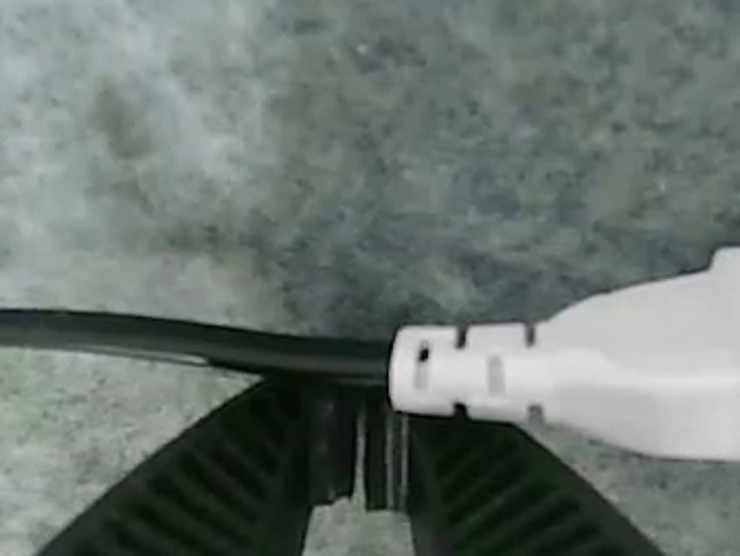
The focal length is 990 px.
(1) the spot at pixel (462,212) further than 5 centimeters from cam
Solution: yes
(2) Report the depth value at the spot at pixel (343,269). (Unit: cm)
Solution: 11.3 centimeters
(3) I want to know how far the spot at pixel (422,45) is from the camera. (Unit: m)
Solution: 0.099 meters
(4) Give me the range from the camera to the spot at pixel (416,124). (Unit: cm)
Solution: 10.3 centimeters
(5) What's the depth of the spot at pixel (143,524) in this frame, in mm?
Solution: 96 millimeters
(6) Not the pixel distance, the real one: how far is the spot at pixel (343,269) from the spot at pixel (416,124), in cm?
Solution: 2.0 centimeters
